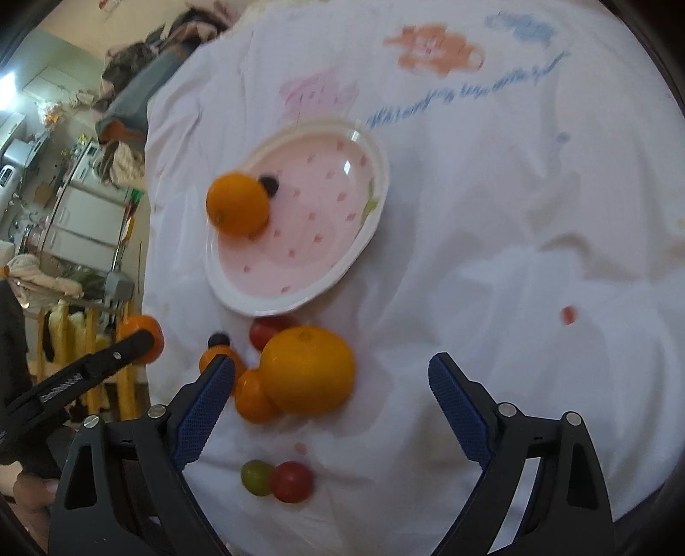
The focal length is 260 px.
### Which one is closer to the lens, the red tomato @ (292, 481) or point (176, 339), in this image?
The red tomato @ (292, 481).

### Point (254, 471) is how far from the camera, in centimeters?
15.5 cm.

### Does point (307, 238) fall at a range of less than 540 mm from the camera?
Yes.

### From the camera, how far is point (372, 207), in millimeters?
176 mm.

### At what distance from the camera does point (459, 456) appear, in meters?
0.110 m.

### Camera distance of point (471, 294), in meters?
0.139 m.

